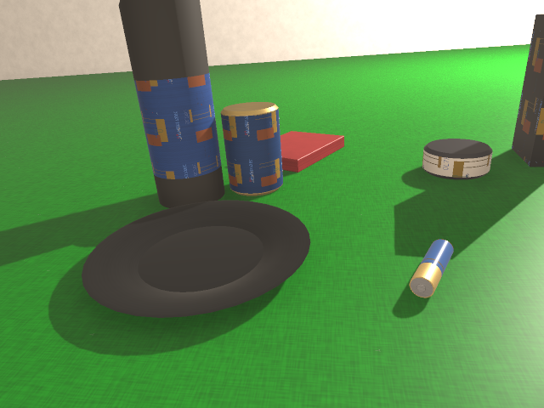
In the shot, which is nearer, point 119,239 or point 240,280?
point 240,280

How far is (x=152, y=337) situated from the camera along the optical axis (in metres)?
0.275

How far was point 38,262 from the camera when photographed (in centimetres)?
38.5

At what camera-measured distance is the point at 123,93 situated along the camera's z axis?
1.722 meters

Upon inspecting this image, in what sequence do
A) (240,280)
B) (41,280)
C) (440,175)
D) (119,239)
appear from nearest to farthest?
(240,280) < (41,280) < (119,239) < (440,175)

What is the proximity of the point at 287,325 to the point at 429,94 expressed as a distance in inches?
40.72

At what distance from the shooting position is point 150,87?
42.5 cm

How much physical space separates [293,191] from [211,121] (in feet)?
0.453

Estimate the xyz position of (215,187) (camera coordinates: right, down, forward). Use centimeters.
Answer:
(-7.2, -2.1, 49.1)

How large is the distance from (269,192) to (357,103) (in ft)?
2.211

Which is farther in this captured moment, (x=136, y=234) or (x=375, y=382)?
(x=136, y=234)

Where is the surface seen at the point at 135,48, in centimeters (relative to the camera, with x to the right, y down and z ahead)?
(-14.7, -16.8, 41.4)

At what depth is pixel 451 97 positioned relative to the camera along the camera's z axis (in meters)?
1.054

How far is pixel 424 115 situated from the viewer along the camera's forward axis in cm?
87.4

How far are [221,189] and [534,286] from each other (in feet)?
1.149

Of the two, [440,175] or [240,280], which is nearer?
[240,280]

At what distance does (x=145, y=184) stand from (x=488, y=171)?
18.86 inches

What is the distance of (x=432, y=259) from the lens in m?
0.306

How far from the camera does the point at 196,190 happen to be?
47.5 centimetres

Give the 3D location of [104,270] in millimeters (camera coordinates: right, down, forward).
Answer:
(-147, 59, 338)

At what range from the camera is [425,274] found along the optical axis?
0.945ft

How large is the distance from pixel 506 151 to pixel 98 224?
59.4 cm

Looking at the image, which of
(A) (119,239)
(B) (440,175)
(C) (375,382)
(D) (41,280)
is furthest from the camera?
(B) (440,175)
